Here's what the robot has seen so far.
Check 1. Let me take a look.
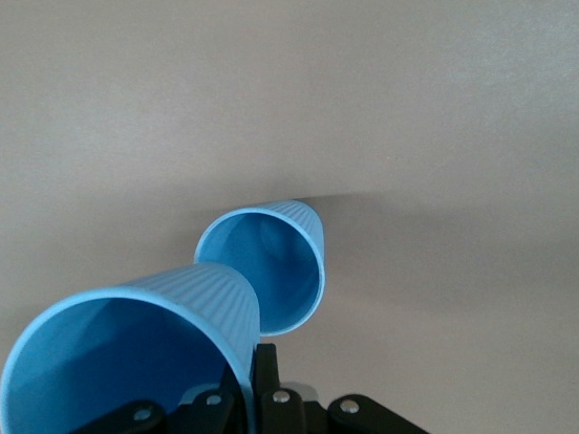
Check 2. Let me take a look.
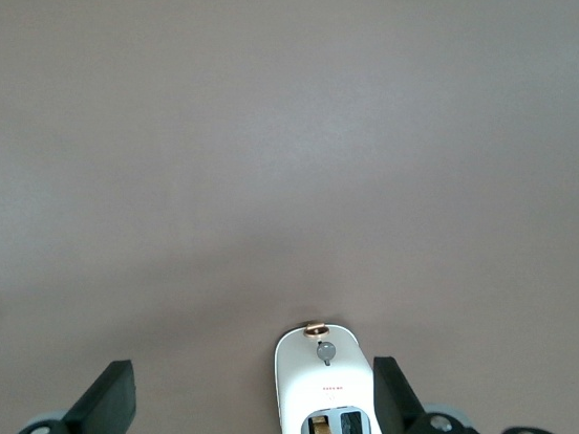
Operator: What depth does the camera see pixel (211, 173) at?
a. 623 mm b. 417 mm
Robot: a
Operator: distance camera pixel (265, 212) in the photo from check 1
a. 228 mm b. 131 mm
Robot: a
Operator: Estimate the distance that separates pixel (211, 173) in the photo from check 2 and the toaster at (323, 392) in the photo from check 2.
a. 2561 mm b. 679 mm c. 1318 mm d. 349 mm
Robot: d
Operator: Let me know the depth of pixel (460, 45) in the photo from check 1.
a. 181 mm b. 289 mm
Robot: b
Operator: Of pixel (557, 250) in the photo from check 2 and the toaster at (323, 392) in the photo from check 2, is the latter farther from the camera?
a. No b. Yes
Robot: a
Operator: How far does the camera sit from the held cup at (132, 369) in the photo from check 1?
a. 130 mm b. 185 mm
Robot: b
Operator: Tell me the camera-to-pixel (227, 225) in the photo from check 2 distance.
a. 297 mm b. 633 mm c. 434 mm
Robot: b
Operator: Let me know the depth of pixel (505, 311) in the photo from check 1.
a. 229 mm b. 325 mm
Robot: b
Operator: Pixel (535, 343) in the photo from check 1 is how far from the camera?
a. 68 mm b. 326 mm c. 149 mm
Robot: b
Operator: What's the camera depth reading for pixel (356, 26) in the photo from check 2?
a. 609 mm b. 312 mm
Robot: a
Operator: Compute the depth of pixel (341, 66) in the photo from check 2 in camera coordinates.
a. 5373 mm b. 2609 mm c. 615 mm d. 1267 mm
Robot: c
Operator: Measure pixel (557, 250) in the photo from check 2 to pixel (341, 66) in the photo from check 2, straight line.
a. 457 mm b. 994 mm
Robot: a
